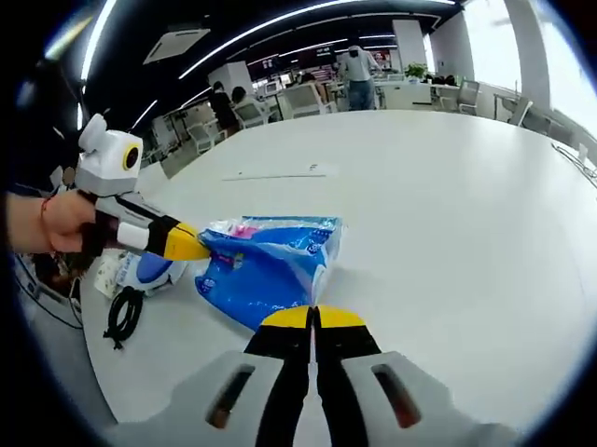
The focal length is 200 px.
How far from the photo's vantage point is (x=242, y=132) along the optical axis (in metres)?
0.997

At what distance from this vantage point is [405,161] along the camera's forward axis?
1.068ft

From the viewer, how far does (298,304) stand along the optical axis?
0.126 meters

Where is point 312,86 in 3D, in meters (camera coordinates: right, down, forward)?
(0.044, -1.539, 1.935)

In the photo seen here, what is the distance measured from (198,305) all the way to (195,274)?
0.180 feet

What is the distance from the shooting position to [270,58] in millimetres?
2537

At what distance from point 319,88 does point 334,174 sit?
2.232 metres

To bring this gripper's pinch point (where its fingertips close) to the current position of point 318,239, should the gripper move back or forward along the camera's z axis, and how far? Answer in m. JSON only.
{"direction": "forward", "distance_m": 0.021}

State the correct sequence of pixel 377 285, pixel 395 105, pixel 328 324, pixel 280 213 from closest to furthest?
pixel 328 324, pixel 377 285, pixel 280 213, pixel 395 105

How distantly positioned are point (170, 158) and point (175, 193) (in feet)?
16.628

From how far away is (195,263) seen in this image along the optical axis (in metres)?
0.247

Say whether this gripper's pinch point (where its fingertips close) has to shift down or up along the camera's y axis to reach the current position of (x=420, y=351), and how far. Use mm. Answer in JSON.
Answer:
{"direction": "down", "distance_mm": 48}

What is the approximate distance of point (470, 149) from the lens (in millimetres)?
318

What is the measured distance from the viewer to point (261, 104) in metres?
2.460

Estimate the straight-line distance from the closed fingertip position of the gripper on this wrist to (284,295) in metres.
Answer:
0.028

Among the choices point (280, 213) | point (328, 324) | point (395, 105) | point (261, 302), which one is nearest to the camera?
point (328, 324)

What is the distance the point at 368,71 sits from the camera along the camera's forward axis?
1.953m

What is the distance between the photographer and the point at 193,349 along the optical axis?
0.143 metres

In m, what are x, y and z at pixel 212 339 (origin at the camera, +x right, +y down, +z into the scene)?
(-0.097, 0.123, 0.153)

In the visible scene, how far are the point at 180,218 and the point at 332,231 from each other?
36.8 centimetres

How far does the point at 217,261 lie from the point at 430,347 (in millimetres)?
197

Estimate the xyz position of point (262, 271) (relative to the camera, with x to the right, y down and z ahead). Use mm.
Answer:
(-35, 41, 143)

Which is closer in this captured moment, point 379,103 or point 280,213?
point 280,213

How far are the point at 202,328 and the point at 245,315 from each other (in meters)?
0.084

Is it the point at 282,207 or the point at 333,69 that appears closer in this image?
the point at 282,207

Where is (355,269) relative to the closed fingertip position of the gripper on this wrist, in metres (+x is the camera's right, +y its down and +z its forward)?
(0.036, -0.004, 0.058)
